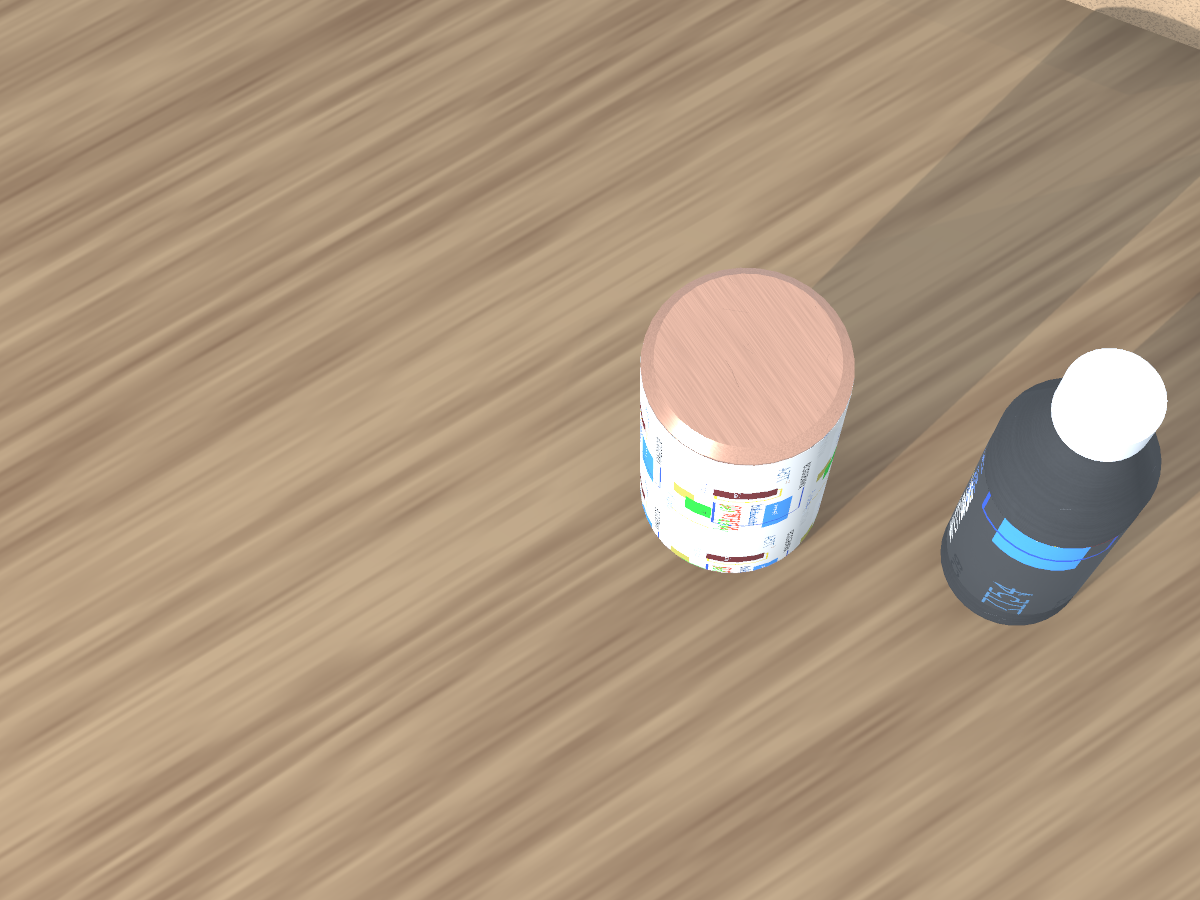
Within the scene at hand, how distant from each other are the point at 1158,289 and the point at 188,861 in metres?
0.415

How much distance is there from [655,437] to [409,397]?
0.146 m

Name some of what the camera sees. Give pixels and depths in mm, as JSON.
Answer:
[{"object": "bottle", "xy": [1056, 488], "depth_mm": 548}]

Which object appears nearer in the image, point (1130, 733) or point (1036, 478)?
point (1036, 478)

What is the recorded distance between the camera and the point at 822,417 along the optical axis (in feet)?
1.829

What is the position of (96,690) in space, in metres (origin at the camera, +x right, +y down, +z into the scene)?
(-0.179, 0.086, 0.657)

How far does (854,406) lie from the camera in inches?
27.14

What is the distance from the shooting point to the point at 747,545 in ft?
2.076

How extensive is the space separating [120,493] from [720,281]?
0.823 ft

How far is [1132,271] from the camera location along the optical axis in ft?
2.318

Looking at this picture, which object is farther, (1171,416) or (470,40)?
(470,40)

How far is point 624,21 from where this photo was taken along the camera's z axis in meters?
0.750

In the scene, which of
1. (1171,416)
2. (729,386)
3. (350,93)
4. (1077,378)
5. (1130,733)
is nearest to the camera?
(1077,378)

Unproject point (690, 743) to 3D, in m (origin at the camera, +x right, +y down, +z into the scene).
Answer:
(0.032, 0.103, 0.646)

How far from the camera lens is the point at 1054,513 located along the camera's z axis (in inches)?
21.84

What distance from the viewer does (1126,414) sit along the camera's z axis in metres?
0.521

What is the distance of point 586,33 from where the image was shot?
74.9 centimetres
